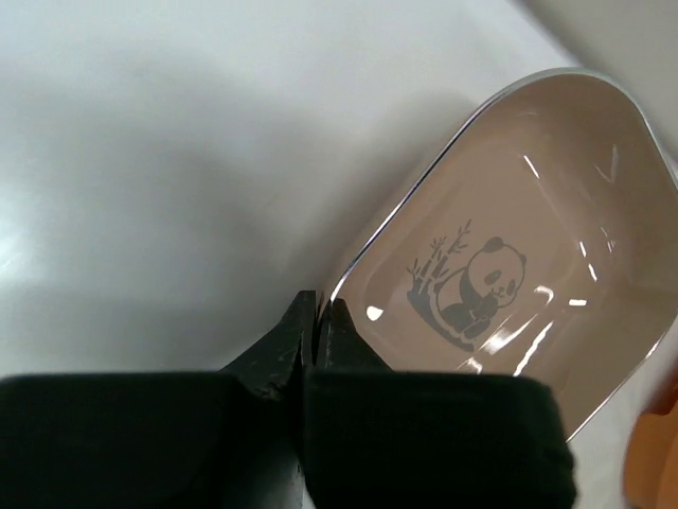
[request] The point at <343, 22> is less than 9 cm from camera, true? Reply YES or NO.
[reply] NO
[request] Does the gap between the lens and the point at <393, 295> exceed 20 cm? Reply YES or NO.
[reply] NO
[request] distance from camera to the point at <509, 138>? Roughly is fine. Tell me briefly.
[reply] Estimated at 17 cm.
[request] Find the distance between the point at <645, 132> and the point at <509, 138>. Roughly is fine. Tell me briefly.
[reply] Around 5 cm.
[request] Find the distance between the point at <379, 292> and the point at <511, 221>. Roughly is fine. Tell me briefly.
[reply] 7 cm or so.
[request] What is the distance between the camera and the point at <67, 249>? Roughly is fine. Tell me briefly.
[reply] 11 cm, roughly.
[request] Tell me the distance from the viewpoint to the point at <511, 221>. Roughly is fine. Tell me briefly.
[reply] 18 cm from the camera.
